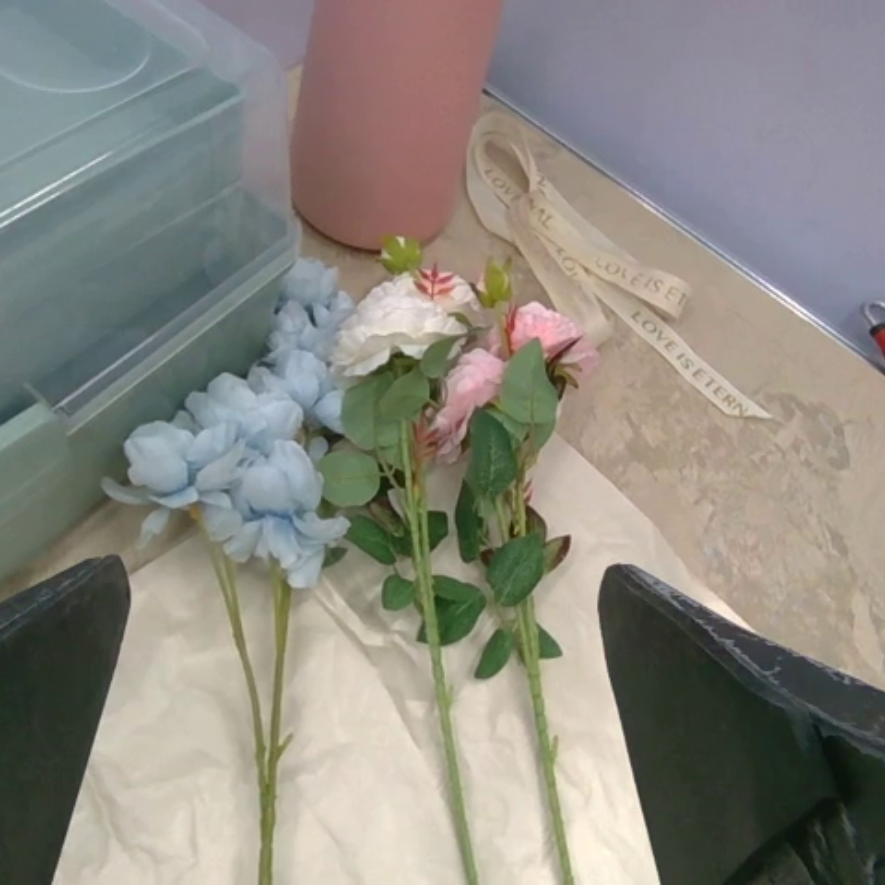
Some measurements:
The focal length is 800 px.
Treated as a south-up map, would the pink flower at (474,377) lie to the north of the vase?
yes
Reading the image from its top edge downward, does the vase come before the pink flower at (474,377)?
yes
